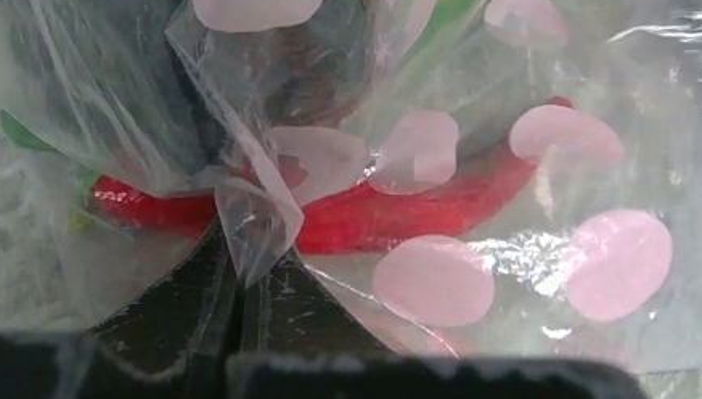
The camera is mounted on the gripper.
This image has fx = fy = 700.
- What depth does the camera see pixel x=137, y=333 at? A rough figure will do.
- I'd estimate 8 cm.
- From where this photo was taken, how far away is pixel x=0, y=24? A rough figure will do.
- Pixel x=0, y=24 sits about 14 cm away.
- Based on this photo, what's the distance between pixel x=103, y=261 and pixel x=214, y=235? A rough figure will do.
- It's about 7 cm.
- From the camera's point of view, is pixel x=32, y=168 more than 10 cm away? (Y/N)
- Y
